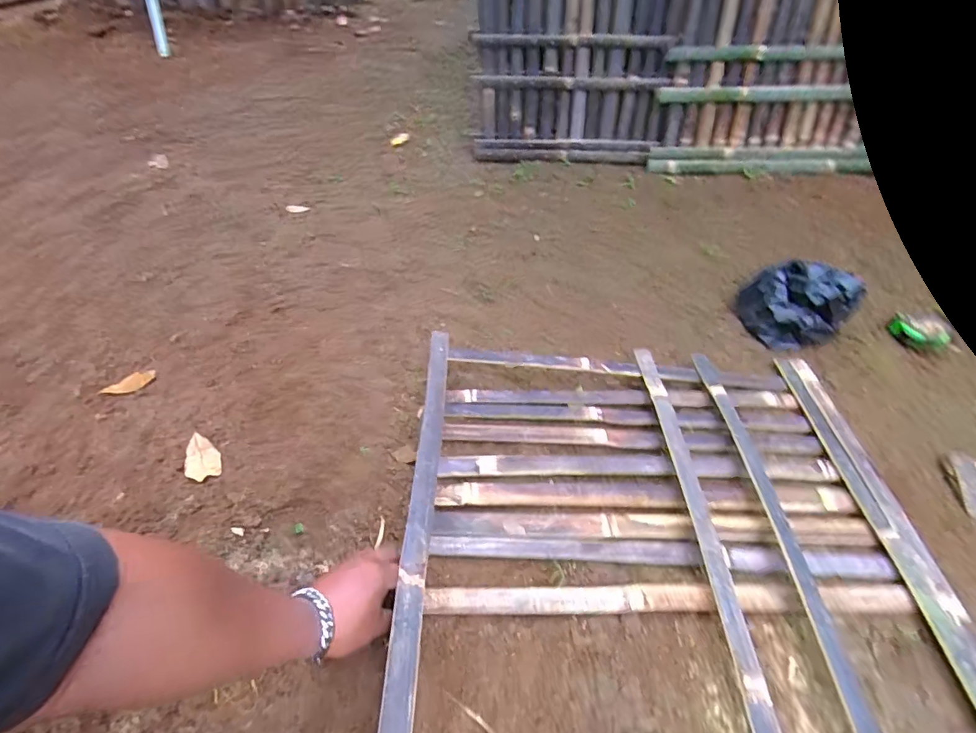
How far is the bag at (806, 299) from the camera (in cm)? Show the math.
Endpoints: (732, 304), (861, 303)
True span ~ 23.9 cm
Apparent span = sqrt((861 - 732)**2 + (304 - 303)**2) = 129 px
Focal length ~ 480 px
Depth = focal length * true span / apparent span = 480 * 23.9 / 129 = 88.9 cm
